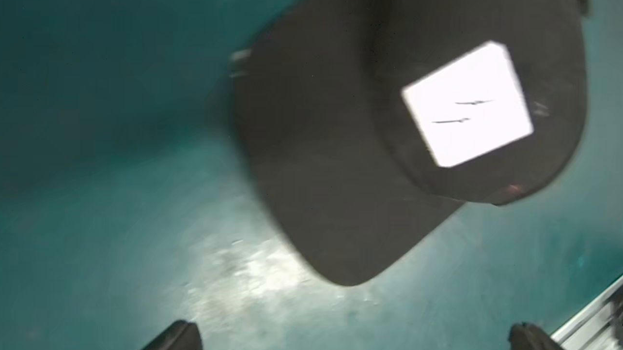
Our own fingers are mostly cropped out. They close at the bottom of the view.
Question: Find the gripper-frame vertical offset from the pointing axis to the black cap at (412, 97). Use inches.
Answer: The gripper's vertical error to the black cap at (412, 97), expressed in its own frame, is 1.5 inches up.

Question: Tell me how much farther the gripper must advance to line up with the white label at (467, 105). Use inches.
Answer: The remaining forward travel before the fingers are even with the white label at (467, 105) is 3.8 inches.

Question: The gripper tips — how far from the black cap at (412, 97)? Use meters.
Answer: The black cap at (412, 97) is located 0.114 meters from the end effector's fingertips.

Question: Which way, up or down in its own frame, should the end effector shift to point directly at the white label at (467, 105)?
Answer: In the end effector's frame, pointing straight at the white label at (467, 105) requires the gripper to move up.

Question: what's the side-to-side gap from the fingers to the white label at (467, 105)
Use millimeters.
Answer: In the left-right direction, the white label at (467, 105) is displaced from the claw by 58 millimeters right.

